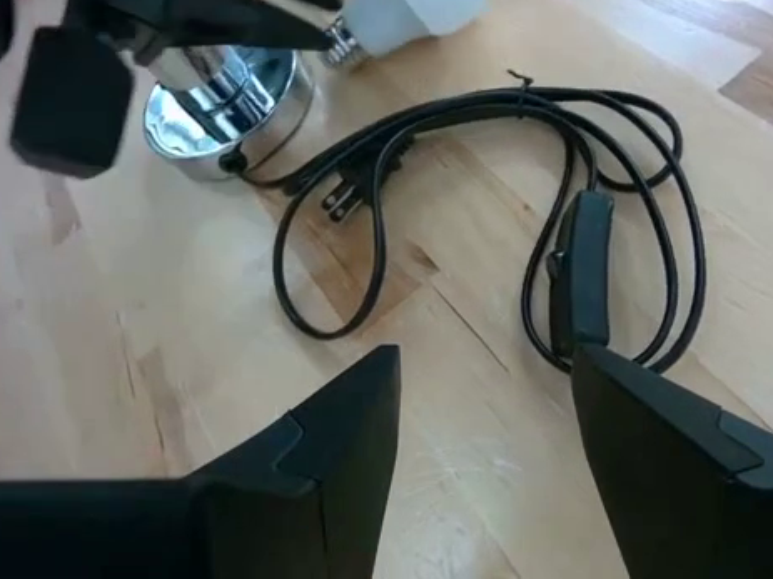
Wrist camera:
tell me up or down in the wrist image to point at the round silver socket near (232, 107)
Return JSON.

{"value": "up"}

How far laterally do the gripper fingers have to travel to be aligned with the round silver socket near (232, 107) (centimetres)? Return JSON. Count right as positive.

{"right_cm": -12}

